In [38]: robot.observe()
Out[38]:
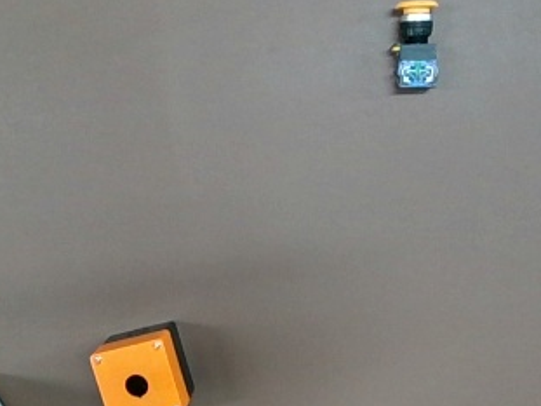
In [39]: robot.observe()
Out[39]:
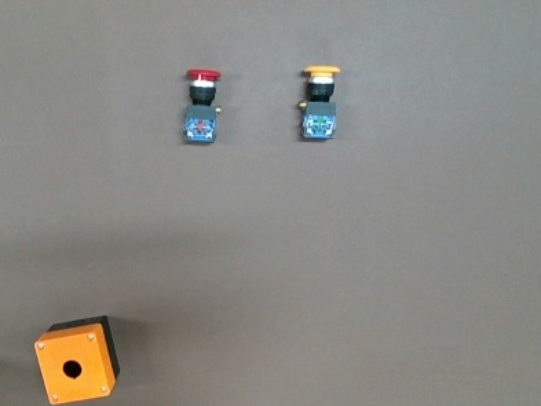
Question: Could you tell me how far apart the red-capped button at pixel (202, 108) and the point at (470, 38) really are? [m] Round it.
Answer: 0.31

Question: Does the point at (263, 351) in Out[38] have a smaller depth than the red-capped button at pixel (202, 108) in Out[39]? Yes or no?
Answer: No

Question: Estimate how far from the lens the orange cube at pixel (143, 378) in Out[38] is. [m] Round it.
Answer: 0.63

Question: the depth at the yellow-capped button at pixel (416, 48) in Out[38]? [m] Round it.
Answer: 0.61

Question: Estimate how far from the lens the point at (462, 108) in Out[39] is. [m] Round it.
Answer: 0.63

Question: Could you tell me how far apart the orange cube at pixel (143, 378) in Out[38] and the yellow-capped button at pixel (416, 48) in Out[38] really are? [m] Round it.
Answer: 0.40

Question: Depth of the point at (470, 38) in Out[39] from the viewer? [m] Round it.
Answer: 0.63

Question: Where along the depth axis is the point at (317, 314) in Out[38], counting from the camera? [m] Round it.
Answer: 0.67

